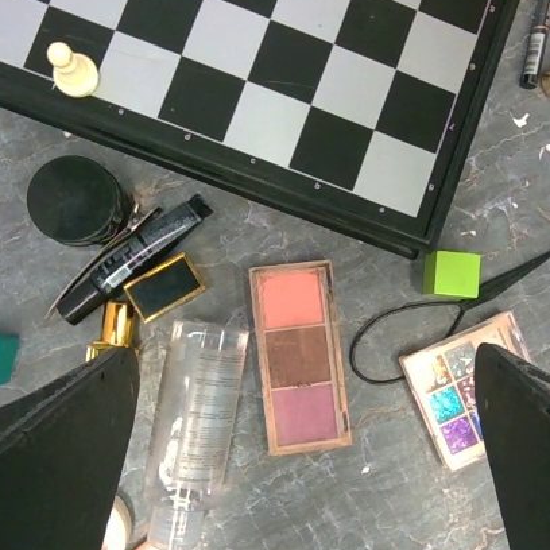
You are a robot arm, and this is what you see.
Can you estimate how far the green cube at pixel x=450, y=274 is from the black mascara tube at pixel x=135, y=254? A rough figure will do.
7 inches
Distance of the multicolour palette at pixel x=460, y=391 from the lens? A rough figure will do.
13 inches
Tell me the distance from the viewpoint to the black mascara tube. A rough figure will do.
12 inches
Camera-to-pink eyeshadow palette at pixel x=299, y=355 range? A rough figure will do.
13 inches
Tell me the distance between the small gold-edged black case at pixel x=163, y=287 and the multicolour palette at pixel x=460, y=391. A rough figure will do.
7 inches
